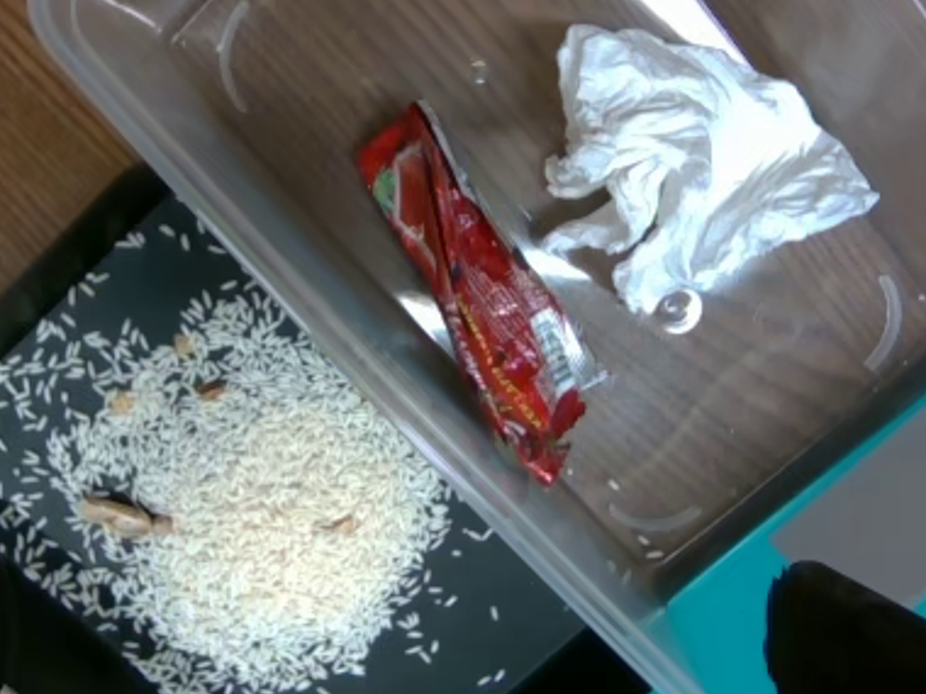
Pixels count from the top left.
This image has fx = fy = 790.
the crinkled red snack wrapper at column 525, row 361 major axis length:
13 cm
the white tissue at column 710, row 154 range from camera:
25 cm
